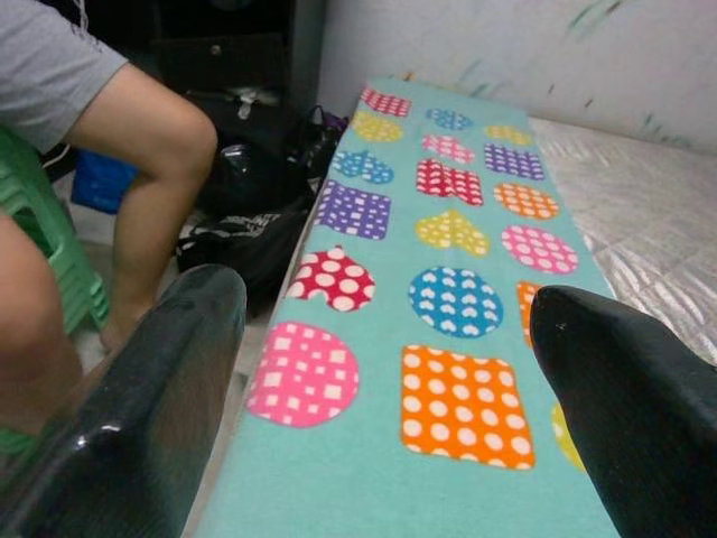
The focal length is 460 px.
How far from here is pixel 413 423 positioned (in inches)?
18.31

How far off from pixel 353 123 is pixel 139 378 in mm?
1015

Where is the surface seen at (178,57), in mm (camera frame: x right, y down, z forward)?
(-414, -468, 1012)

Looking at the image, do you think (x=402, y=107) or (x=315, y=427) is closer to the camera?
(x=315, y=427)

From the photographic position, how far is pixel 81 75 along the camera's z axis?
650 millimetres

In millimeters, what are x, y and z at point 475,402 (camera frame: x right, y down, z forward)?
(121, 148, 499)

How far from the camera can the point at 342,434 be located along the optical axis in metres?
0.441

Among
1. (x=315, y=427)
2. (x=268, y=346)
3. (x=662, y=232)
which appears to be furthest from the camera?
(x=662, y=232)

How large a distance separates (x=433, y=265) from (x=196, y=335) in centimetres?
63.0

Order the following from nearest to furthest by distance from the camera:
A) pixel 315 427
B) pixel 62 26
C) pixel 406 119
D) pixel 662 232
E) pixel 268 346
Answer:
1. pixel 315 427
2. pixel 268 346
3. pixel 62 26
4. pixel 662 232
5. pixel 406 119

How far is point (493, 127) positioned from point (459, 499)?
39.66 inches

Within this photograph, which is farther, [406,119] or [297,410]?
[406,119]

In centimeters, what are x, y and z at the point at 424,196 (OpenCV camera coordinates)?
(10.9, -13.1, 84.2)

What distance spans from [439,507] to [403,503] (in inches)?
1.26

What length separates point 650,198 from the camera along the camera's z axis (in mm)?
1040

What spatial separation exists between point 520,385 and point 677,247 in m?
0.571

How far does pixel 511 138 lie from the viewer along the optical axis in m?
1.155

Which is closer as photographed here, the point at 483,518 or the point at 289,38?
the point at 483,518

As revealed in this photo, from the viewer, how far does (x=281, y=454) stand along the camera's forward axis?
41.5 cm

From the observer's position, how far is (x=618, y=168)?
3.797 ft

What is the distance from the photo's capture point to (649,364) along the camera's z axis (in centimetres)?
6.6

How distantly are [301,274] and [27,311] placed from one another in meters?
0.303

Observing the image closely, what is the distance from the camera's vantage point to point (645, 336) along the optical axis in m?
0.071
